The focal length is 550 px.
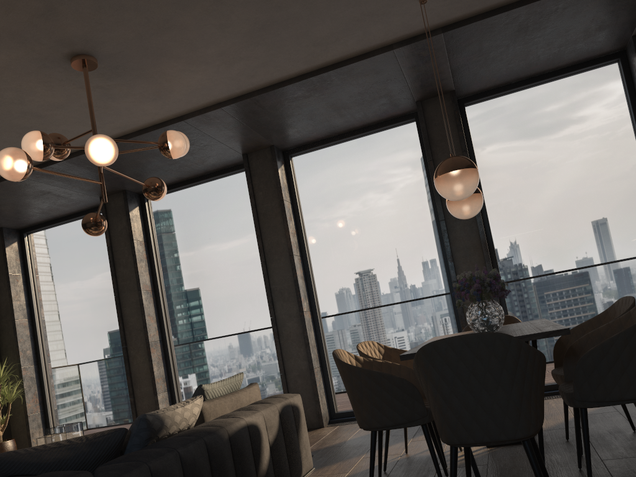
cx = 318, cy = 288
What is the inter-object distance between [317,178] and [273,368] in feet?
7.05

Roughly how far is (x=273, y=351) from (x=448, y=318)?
194 centimetres

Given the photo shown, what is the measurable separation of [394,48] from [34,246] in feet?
17.7

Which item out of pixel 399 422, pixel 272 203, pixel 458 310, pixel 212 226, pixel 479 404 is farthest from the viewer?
pixel 212 226

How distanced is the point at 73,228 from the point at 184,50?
3965 millimetres

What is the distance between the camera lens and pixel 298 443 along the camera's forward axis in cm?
341

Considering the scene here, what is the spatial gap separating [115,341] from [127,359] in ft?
1.75

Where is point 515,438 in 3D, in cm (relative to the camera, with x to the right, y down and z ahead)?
(77, 59, 214)

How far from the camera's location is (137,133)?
5.00 m

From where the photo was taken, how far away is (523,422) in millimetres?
2135

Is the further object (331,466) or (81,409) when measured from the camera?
(81,409)

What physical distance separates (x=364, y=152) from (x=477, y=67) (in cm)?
143

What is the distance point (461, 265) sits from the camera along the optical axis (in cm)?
522

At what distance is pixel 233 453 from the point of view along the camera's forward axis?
2.67m

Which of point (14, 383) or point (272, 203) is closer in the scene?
point (272, 203)

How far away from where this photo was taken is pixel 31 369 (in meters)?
7.00

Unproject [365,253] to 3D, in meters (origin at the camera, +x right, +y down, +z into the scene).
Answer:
(0.50, -0.38, 5.80)

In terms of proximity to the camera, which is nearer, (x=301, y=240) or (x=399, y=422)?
(x=399, y=422)

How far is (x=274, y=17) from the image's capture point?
3.64m

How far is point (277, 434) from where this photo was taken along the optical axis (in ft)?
10.3

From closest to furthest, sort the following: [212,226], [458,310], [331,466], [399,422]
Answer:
[399,422]
[331,466]
[458,310]
[212,226]

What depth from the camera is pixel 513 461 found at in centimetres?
323

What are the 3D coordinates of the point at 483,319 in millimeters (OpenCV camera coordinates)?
(945, 176, 3131)
